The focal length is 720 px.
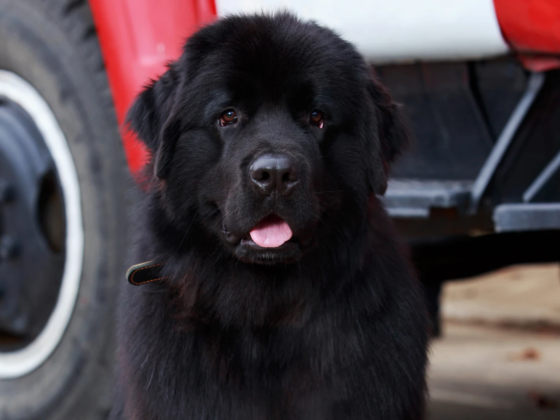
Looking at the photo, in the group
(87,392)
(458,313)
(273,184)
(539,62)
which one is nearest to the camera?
(273,184)

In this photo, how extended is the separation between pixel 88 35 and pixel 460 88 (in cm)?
150

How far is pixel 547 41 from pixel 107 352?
1.96 metres

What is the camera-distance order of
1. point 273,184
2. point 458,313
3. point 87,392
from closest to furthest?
point 273,184 < point 87,392 < point 458,313

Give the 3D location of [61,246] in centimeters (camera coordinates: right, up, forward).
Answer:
(-95, -16, 312)

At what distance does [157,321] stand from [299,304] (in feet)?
1.52

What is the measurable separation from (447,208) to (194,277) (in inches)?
40.0

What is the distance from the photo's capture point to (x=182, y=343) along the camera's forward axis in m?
2.30

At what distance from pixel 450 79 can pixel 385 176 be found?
0.63m

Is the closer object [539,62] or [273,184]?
[273,184]

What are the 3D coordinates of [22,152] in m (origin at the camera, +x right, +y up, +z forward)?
(-1.08, 0.24, 3.02)

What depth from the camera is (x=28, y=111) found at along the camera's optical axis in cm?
312

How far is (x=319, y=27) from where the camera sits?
241 centimetres

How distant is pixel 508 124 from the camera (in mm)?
2535

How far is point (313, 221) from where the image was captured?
2.16 m

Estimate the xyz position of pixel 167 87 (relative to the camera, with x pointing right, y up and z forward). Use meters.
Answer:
(-0.36, 0.40, 2.34)

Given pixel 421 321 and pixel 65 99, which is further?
pixel 65 99

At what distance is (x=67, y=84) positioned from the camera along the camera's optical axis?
116 inches

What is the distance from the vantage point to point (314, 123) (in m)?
2.34

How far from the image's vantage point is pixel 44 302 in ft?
9.87

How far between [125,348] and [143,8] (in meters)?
1.29

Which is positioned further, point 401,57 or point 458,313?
point 458,313

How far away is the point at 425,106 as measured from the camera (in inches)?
113
